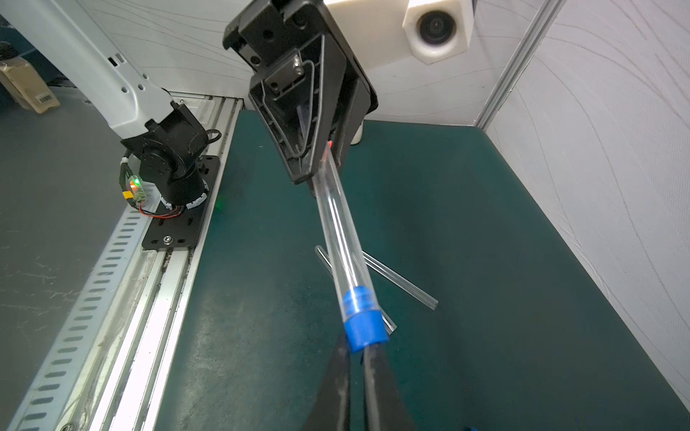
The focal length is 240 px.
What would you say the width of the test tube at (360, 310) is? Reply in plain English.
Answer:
Something like 1.5 centimeters.
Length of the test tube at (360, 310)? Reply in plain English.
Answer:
8.8 centimeters or so.
